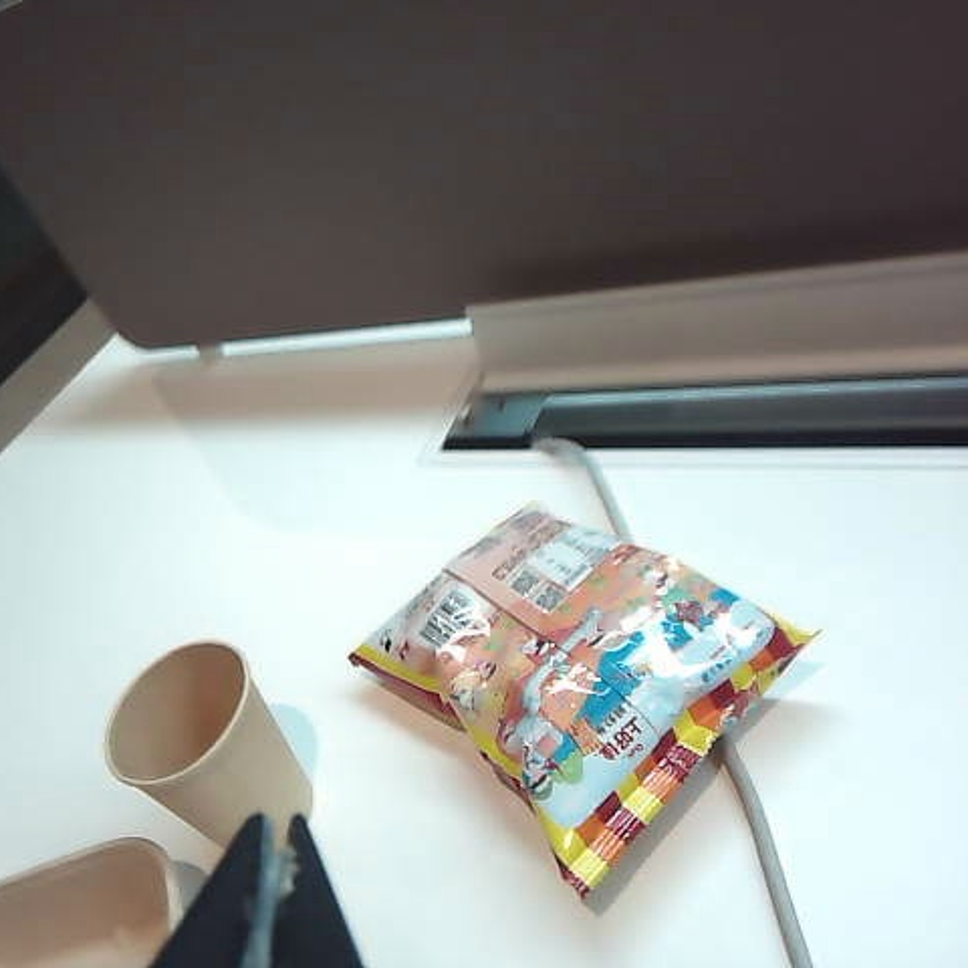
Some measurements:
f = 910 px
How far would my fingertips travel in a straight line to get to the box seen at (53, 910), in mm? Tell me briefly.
The fingertips are 416mm from the box seen at (53, 910).

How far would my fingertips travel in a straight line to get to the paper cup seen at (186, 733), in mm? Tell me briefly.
The fingertips are 377mm from the paper cup seen at (186, 733).

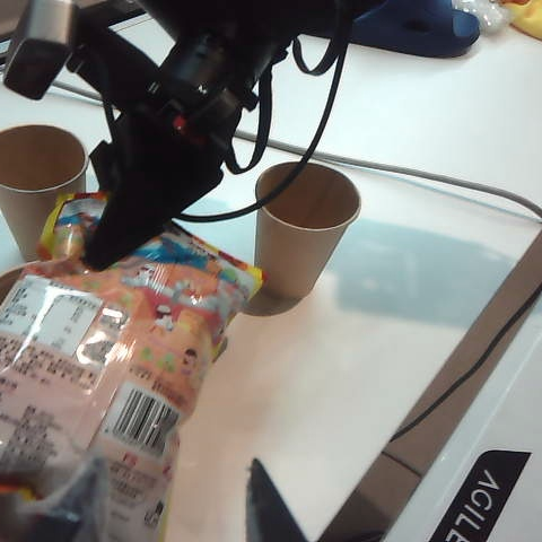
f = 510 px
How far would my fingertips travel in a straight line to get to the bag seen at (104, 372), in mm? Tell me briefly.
The fingertips are 142mm from the bag seen at (104, 372).

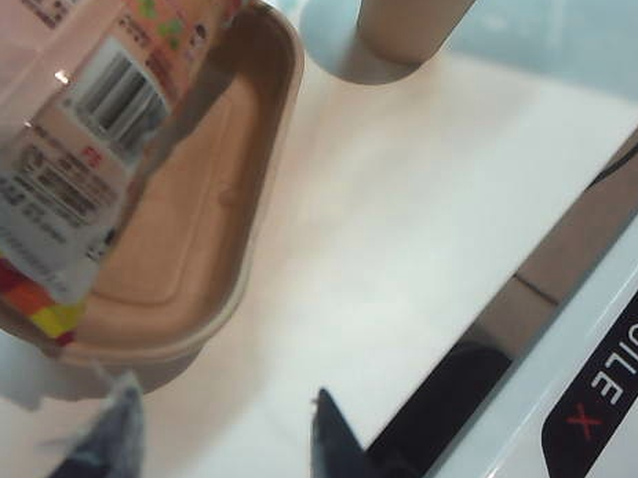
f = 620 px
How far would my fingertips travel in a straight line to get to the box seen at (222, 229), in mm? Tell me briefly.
The fingertips are 211mm from the box seen at (222, 229).

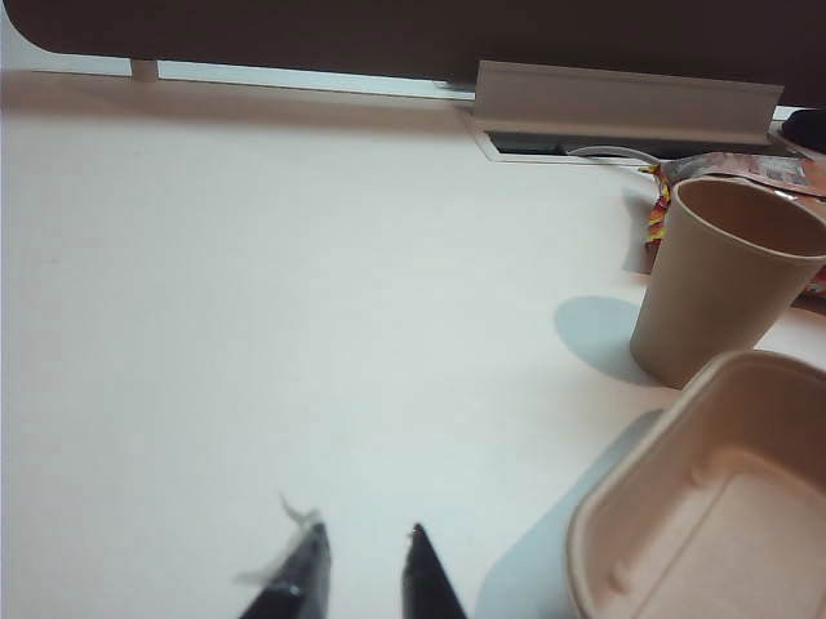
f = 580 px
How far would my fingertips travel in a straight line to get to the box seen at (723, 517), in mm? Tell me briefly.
The fingertips are 214mm from the box seen at (723, 517).

